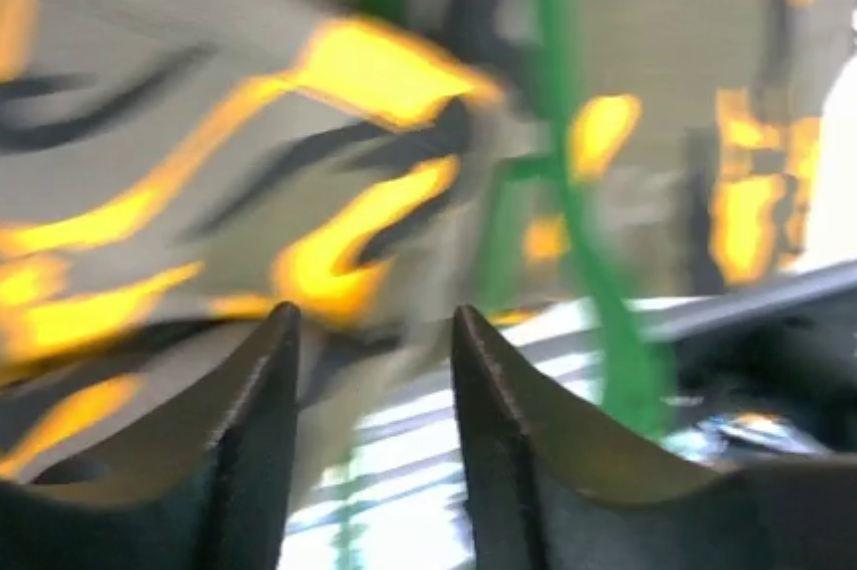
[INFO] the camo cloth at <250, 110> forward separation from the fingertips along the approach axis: 3 inches
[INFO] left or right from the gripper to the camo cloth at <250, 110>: left
